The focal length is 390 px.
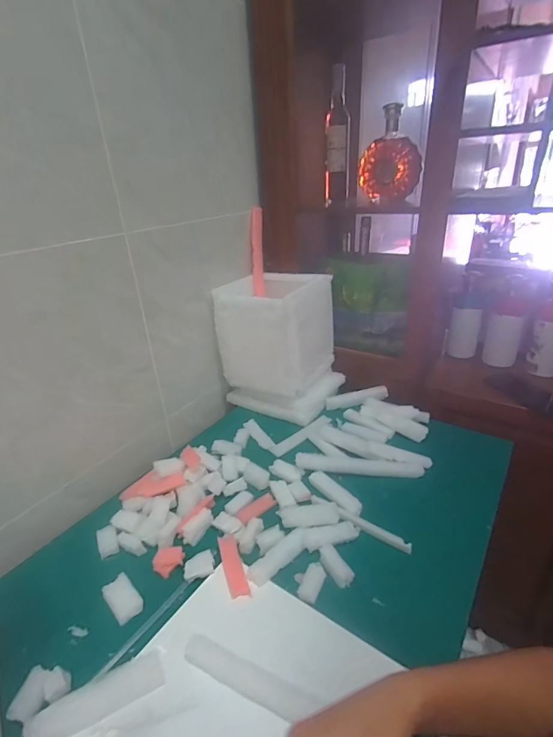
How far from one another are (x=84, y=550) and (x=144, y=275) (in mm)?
491

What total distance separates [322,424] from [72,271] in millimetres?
553

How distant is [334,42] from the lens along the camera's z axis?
0.944 metres

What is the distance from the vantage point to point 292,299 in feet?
2.672

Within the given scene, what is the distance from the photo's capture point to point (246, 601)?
526 millimetres

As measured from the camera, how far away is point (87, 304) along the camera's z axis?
2.226 feet

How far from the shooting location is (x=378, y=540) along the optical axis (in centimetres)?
60.9

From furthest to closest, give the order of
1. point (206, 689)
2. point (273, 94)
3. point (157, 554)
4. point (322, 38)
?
1. point (322, 38)
2. point (273, 94)
3. point (157, 554)
4. point (206, 689)

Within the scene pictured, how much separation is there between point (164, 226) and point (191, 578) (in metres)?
0.615

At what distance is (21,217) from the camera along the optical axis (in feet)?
1.815

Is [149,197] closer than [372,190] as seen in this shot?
Yes

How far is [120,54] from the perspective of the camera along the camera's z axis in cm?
62.0

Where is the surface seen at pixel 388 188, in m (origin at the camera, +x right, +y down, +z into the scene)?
(0.281, -0.452, 0.969)

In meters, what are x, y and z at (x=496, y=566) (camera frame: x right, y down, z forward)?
(0.618, 0.556, 1.084)

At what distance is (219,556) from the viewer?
586mm

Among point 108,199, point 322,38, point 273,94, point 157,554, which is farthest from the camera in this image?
point 322,38

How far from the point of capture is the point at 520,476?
935 mm

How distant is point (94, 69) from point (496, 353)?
102.6 cm

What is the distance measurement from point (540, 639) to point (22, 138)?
1607 millimetres

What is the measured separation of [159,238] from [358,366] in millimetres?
571

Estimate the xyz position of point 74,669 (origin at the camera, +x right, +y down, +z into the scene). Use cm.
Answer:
(-24.7, 36.9, 47.2)

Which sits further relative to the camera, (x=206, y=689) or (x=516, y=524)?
(x=516, y=524)
